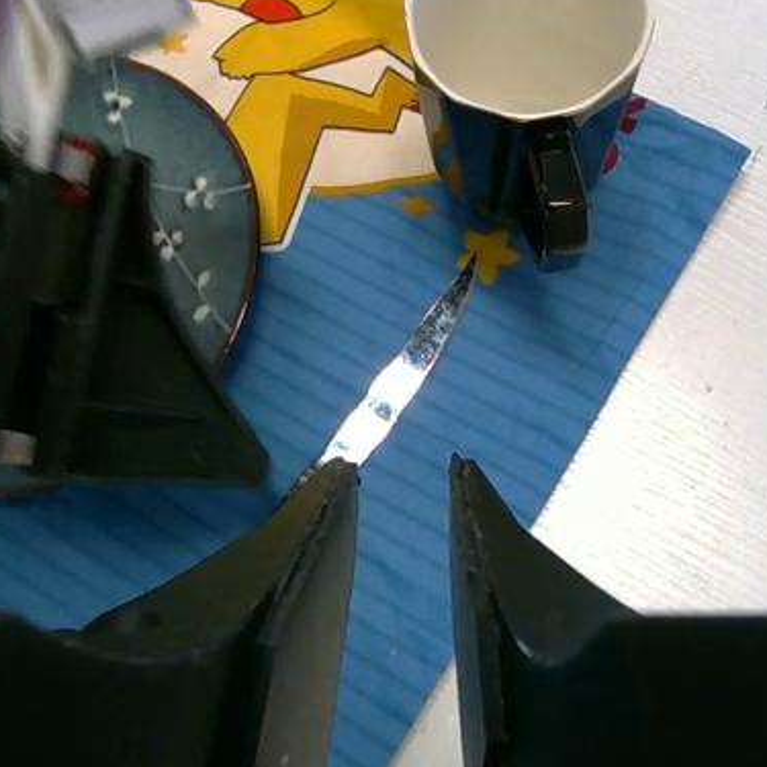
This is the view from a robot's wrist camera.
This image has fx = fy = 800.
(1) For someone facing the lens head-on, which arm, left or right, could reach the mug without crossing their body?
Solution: Left
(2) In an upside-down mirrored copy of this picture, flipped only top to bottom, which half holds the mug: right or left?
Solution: Right
